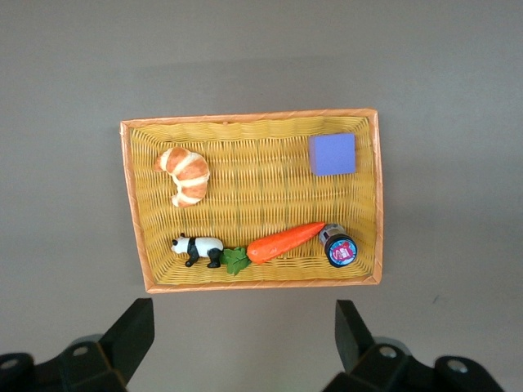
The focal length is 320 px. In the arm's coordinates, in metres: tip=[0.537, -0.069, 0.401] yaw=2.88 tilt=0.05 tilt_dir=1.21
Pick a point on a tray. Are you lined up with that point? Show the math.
Tray: pixel (135, 212)
Spot straight below the gripper: (259, 203)
Error right in the image ≈ -0.197 m
Error up in the image ≈ -0.002 m
Image right, in the arm's axes = (cos(yaw), sin(yaw)) = (cos(2.88), sin(2.88)) = (-0.966, 0.259)
Image up, in the arm's axes = (-sin(yaw), cos(yaw)) = (-0.259, -0.966)
Move = error right * image right + error up * image up = -0.197 * (-0.966, 0.259) + (-0.002) * (-0.259, -0.966) = (0.191, -0.049) m
Goal = tip + move = (0.537, -0.069) + (0.191, -0.049) = (0.728, -0.118) m
Distance to move = sqrt(0.191^2 + (-0.049)^2) = 0.197 m
Lined up (within 0.02 m)? 0.197 >= 0.02, so no
